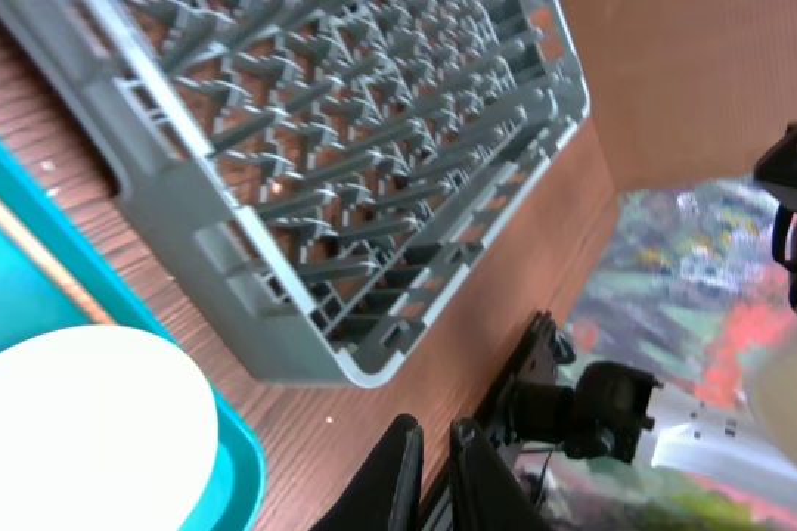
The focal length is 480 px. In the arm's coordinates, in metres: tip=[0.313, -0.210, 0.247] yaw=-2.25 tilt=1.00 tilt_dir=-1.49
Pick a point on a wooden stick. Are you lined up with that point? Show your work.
Wooden stick: at (0, 220)
Where the gripper would land if lowered straight down: (109, 378)
Gap right in the image ≈ -0.044 m
Gap up in the image ≈ 0.077 m
Image right, in the arm's axes = (cos(yaw), sin(yaw)) = (cos(-2.25), sin(-2.25)) = (-0.628, -0.778)
Image up, in the arm's axes = (-sin(yaw), cos(yaw)) = (0.778, -0.628)
Move = gap right × image right + gap up × image up = -0.044 × (-0.628, -0.778) + 0.077 × (0.778, -0.628) = (0.088, -0.014) m
Target = tip + move = (0.313, -0.210) + (0.088, -0.014) = (0.401, -0.224) m
Length of the move = √(0.088² + (-0.014)²) = 0.089 m
Lined up (within 0.02 m)? 0.089 ≥ 0.02, so no
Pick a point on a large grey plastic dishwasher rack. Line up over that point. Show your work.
Large grey plastic dishwasher rack: at (328, 133)
Where the gripper would land if lowered straight down: (109, 378)
Gap right in the image ≈ 0.128 m
Gap up in the image ≈ 0.176 m
Image right, in the arm's axes = (cos(yaw), sin(yaw)) = (cos(-2.25), sin(-2.25)) = (-0.628, -0.778)
Image up, in the arm's axes = (-sin(yaw), cos(yaw)) = (0.778, -0.628)
Move = gap right × image right + gap up × image up = 0.128 × (-0.628, -0.778) + 0.176 × (0.778, -0.628) = (0.057, -0.210) m
Target = tip + move = (0.313, -0.210) + (0.057, -0.210) = (0.370, -0.420) m
Length of the move = √(0.057² + (-0.210)²) = 0.218 m
Lined up before moving (within 0.02 m)? 0.218 ≥ 0.02, so no
